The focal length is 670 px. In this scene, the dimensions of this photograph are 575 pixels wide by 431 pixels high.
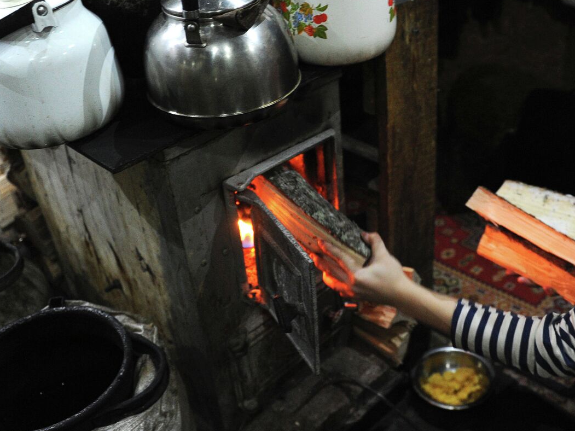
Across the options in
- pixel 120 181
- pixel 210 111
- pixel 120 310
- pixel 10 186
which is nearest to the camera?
pixel 210 111

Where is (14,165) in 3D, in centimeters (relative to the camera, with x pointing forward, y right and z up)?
(343, -132, 25)

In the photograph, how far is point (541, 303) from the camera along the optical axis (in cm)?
358

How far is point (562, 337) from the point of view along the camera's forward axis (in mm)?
2054

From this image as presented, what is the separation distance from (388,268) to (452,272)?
5.62 ft

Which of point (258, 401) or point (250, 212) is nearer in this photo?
point (250, 212)

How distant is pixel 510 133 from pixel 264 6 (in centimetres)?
274

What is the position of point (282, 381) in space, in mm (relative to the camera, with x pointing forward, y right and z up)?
(3096, -19, -753)

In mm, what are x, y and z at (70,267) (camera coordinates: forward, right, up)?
(3244, -991, -235)

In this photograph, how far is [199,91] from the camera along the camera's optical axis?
1889 millimetres

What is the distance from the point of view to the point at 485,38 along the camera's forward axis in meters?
4.21

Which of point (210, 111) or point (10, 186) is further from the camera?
point (10, 186)

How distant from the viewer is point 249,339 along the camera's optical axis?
276 centimetres

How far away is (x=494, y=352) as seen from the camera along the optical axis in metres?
2.18

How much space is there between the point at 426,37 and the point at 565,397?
1.76m

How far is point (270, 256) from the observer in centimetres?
238

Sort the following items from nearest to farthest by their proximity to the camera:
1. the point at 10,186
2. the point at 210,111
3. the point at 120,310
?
the point at 210,111 < the point at 120,310 < the point at 10,186

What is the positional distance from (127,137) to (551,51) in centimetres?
301

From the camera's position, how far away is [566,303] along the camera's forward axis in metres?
3.63

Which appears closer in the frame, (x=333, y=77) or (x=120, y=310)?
(x=333, y=77)

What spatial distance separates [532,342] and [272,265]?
0.93 m

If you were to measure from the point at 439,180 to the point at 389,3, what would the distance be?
2400 mm

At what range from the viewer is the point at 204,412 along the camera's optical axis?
2961mm
